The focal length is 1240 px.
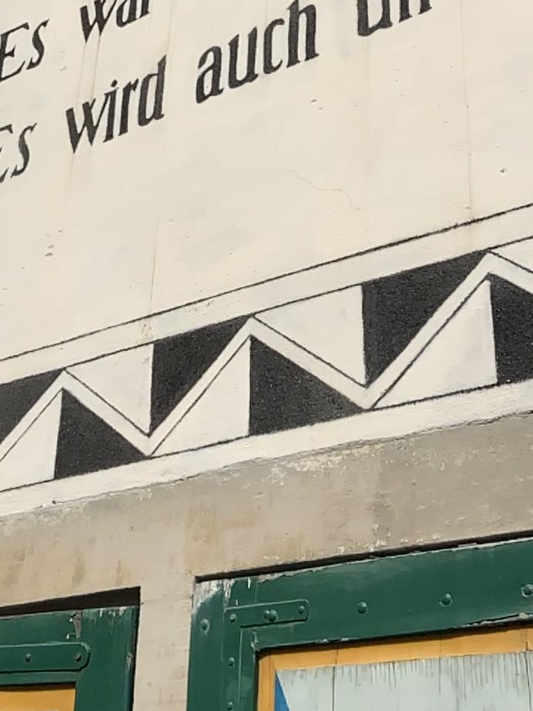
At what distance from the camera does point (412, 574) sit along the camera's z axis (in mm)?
1638

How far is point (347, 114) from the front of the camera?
1.96 metres

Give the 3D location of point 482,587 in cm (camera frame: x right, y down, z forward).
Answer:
(27, 28, 158)

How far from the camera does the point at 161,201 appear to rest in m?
2.15

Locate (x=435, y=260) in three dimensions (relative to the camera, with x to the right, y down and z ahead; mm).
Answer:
(241, -135, 1765)

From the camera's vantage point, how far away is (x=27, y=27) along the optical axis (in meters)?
2.60

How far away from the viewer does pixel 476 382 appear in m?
1.67

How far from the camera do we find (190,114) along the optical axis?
7.17 feet

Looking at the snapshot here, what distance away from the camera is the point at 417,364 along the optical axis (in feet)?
5.69

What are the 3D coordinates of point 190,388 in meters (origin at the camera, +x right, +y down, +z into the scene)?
(-0.12, 0.05, 1.97)

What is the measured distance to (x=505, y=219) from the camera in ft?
5.64

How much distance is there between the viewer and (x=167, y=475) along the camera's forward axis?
1.94m
